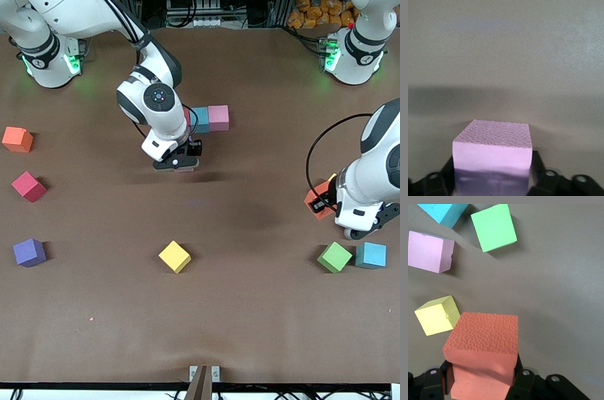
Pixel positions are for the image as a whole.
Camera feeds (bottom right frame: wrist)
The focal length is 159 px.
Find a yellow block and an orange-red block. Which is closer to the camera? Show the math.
Yellow block: pixel (438, 315), depth ≈ 31.6 cm
Orange-red block: pixel (483, 347), depth ≈ 11.8 cm
Depths: 11.8 < 31.6
Answer: orange-red block
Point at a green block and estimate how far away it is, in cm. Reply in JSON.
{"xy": [493, 227], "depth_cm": 25.3}
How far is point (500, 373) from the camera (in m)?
0.12
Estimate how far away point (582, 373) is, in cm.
40.2
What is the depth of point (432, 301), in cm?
35.6
